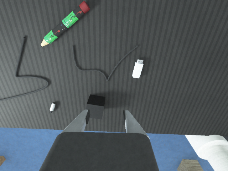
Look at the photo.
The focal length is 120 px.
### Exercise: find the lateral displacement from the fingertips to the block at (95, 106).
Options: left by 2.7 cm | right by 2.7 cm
left by 2.7 cm

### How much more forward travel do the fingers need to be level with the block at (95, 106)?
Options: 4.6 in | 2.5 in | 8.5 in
2.5 in

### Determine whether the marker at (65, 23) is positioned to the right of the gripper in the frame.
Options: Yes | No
No

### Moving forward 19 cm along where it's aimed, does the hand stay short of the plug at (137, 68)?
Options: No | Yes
No

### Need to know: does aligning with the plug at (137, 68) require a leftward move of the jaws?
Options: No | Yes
No

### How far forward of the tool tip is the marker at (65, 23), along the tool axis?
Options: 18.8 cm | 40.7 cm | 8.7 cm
8.7 cm

